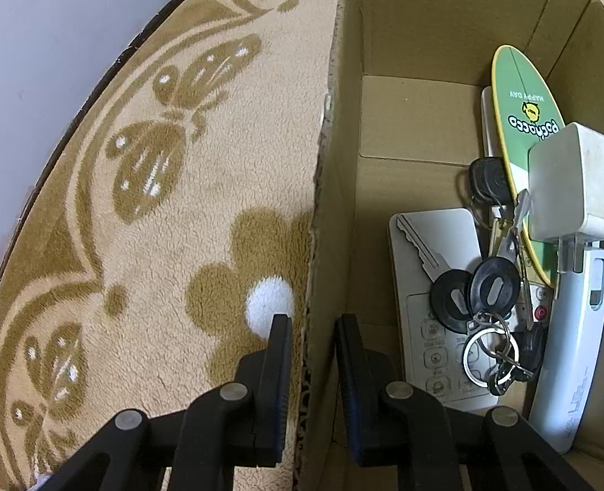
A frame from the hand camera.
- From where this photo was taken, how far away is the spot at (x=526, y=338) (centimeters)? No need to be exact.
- 14 cm
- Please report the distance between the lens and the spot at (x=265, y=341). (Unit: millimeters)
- 192 mm
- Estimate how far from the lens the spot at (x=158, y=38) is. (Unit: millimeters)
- 328 mm
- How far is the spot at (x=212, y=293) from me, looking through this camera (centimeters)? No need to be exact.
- 21 cm
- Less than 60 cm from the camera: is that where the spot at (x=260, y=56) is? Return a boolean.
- true
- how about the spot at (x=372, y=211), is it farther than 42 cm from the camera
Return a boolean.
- false
